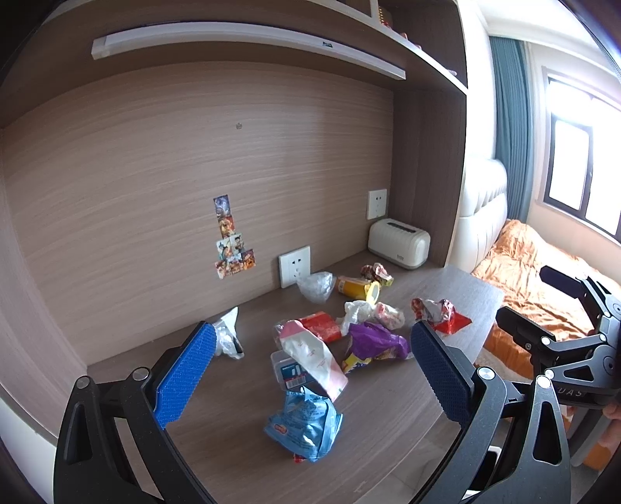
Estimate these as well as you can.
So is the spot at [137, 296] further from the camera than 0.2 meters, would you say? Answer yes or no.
yes

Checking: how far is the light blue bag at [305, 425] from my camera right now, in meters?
~0.221 meters

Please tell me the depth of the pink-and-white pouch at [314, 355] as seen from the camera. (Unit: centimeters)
~32.2 centimeters

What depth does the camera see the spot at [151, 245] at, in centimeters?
~33.9 centimeters

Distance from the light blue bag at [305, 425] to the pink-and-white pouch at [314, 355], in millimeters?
~113 millimeters

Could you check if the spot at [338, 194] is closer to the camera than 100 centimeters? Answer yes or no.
yes

